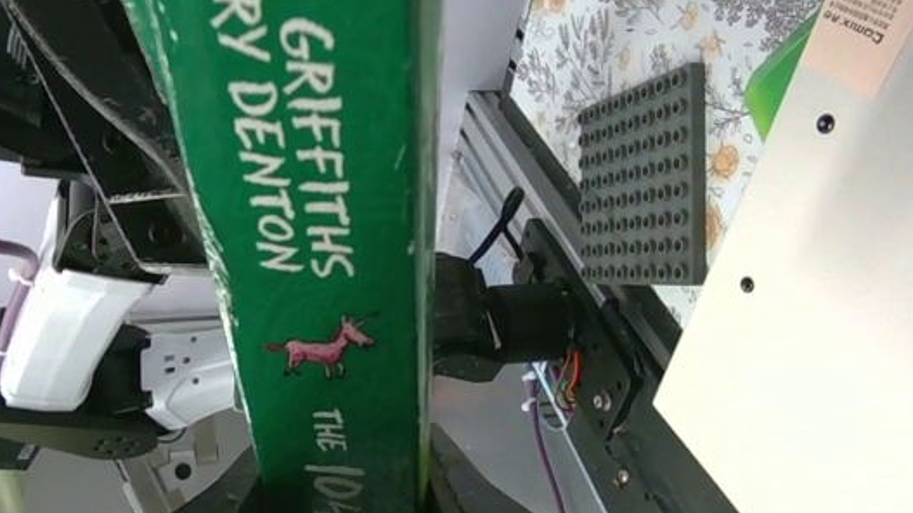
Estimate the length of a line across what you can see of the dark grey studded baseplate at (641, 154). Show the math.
True size ≈ 12.6 cm
Opposite edges: (641, 84), (643, 285)
Size in pixels = √((643 − 641)² + (285 − 84)²) = 201 px
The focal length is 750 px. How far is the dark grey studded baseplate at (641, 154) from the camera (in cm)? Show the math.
Depth = focal length × true size / size in pixels = 750 × 12.6 / 201 = 47.0 cm
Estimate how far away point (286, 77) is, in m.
0.06
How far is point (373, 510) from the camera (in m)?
0.10
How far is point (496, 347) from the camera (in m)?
0.55
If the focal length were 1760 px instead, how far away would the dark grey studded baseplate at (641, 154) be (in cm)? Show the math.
Depth = focal length × true size / size in pixels = 1760 × 12.6 / 201 = 110.3 cm
